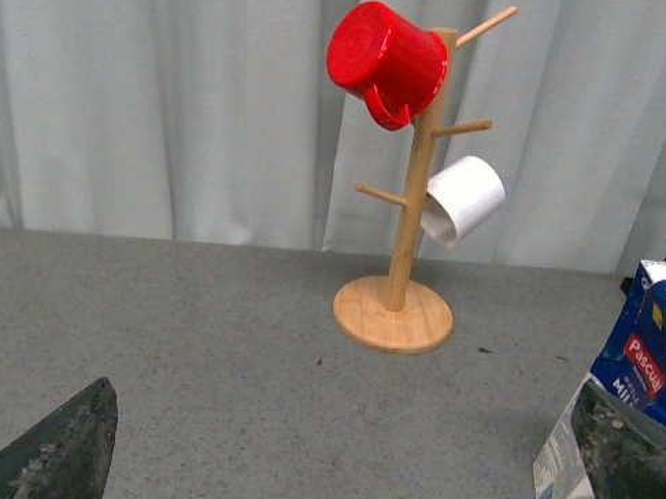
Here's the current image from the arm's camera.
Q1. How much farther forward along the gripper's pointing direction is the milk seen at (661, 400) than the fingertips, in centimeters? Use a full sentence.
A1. Ignoring sideways offset, the milk seen at (661, 400) is ahead of the fingertips along the gripper's pointing direction by 14.8 cm.

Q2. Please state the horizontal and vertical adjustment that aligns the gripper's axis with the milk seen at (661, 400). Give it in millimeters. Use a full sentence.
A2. To center the milk seen at (661, 400) on the tool axis, the gripper moves 191 mm right and 128 mm down.

